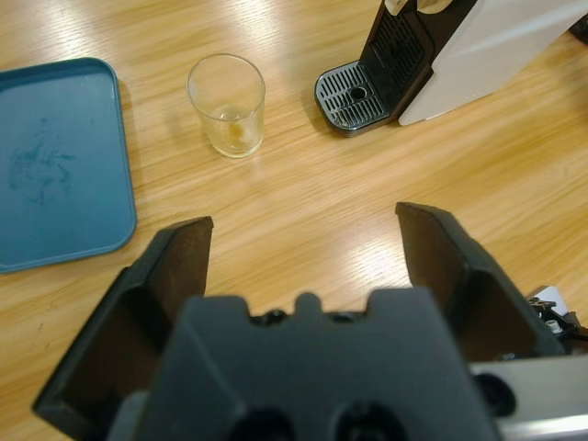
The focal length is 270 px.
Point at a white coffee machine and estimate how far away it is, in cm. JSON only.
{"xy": [435, 55], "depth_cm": 24.5}
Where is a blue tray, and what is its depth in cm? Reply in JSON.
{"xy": [66, 187], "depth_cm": 30.0}
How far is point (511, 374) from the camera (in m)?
0.05
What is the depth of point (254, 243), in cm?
31.7
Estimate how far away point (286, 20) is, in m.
0.37
